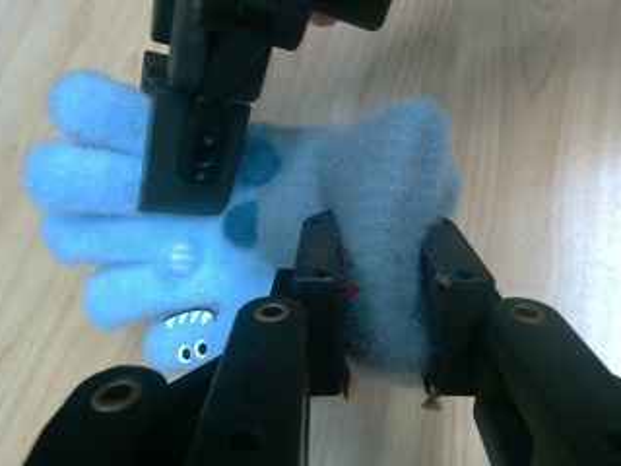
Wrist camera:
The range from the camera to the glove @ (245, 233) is 0.113 metres.
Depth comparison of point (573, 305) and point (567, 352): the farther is point (573, 305).
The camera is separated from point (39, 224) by 0.236 metres.
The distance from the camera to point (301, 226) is 0.093 metres.
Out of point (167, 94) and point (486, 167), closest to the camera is point (167, 94).
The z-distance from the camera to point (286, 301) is 0.072 metres.
